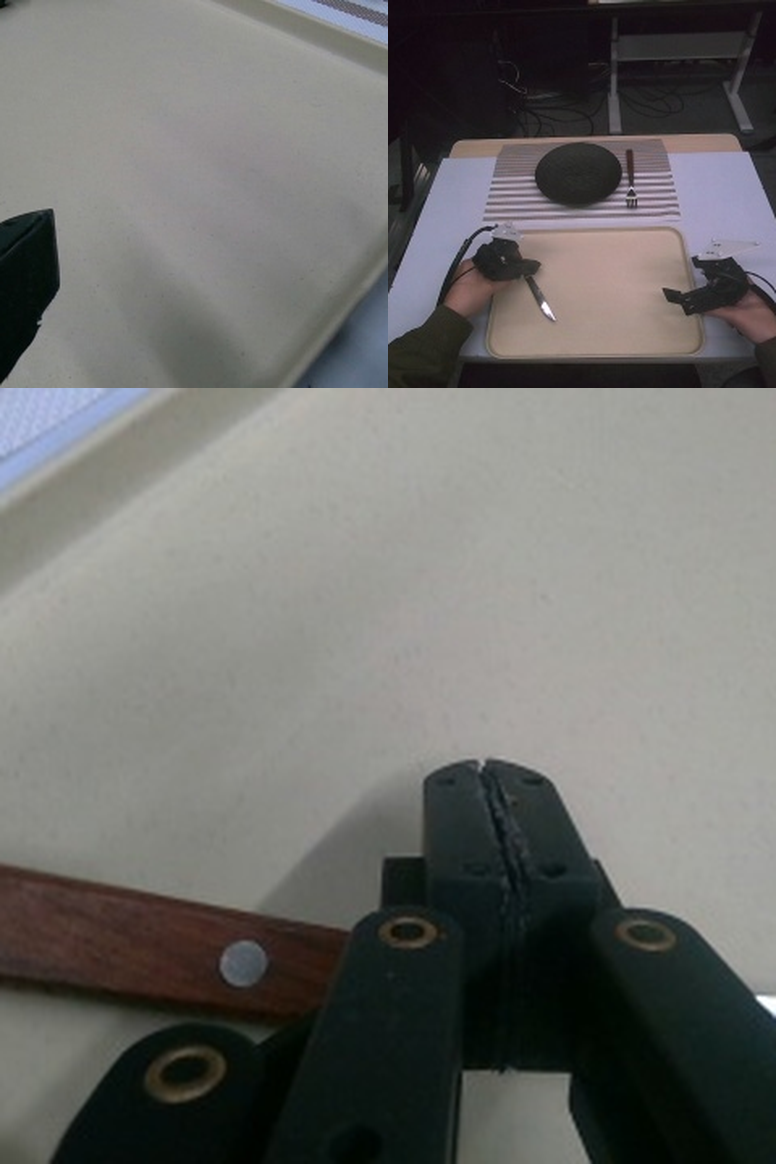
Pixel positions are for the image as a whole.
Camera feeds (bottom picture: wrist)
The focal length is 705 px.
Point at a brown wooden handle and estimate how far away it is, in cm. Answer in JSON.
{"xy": [11, 926], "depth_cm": 9.2}
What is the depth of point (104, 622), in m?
0.119
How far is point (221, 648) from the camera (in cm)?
12.1
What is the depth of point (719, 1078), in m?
0.051
